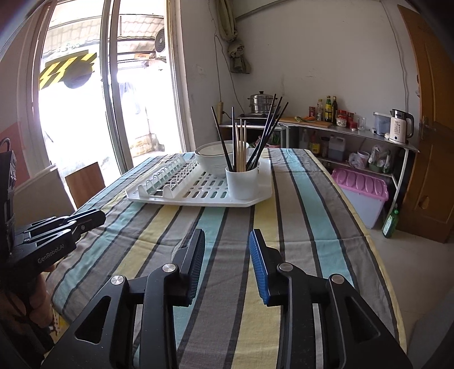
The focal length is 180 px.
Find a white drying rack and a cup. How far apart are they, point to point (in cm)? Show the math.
White drying rack: at (164, 181), depth ≈ 49.9 cm
Cup: at (241, 183), depth ≈ 34.8 cm
Difference in the image plane ≈ 21.4 cm
Depth difference = 49.9 - 34.8 = 15.1 cm
Total distance = sqrt(difference in the image plane^2 + depth difference^2) = sqrt(21.4^2 + 15.1^2) = 26.2 cm
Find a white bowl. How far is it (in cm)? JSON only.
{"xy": [210, 156], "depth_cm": 42.8}
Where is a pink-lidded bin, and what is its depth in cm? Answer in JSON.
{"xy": [366, 192], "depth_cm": 98.0}
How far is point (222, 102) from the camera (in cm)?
161.1
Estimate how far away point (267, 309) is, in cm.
16.6
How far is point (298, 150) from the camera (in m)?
0.68
